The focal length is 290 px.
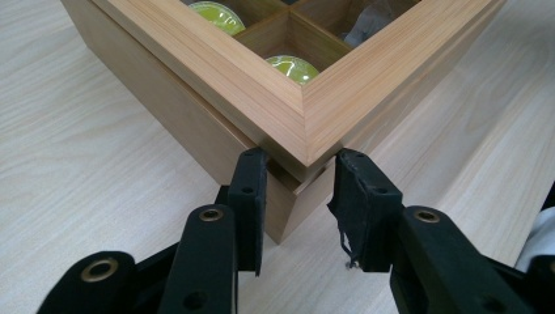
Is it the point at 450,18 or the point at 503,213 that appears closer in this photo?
the point at 450,18

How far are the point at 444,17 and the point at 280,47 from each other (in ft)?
0.280

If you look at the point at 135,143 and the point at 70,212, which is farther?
the point at 135,143

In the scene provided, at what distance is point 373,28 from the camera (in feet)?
0.611

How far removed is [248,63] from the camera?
0.338ft

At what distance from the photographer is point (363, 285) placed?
0.515 feet

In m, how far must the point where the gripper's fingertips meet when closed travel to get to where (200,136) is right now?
0.064

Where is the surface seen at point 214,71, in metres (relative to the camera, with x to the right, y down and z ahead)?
(-0.022, -0.030, 0.100)

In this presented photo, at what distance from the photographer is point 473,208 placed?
18.5 cm

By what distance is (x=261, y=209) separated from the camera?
7.4 cm

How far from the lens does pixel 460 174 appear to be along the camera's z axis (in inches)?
7.81

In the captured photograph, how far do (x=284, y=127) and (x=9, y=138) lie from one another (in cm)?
20.4

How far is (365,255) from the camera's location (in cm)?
7.8

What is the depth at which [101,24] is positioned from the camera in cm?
17.1

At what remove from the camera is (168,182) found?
179 mm

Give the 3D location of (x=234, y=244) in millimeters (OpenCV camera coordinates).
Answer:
(-10, 20, 64)

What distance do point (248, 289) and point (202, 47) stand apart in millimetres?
122

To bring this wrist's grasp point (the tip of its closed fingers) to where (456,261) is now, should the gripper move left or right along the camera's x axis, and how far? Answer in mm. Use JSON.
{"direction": "right", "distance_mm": 25}

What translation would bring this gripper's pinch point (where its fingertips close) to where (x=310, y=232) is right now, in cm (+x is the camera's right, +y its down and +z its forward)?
(1.0, 3.7, 5.7)

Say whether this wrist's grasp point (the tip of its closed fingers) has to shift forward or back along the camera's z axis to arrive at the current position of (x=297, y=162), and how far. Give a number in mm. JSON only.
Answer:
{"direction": "back", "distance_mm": 27}

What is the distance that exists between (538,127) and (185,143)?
0.896 ft

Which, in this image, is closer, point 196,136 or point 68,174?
point 196,136

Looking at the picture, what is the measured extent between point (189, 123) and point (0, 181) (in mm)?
126

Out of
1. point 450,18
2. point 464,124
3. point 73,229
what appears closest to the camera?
point 450,18

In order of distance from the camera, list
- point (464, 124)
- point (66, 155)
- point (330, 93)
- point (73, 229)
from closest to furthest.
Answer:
point (330, 93) < point (73, 229) < point (66, 155) < point (464, 124)

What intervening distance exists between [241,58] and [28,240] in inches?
6.21

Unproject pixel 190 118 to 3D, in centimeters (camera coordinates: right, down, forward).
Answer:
(-4.4, -1.9, 14.2)
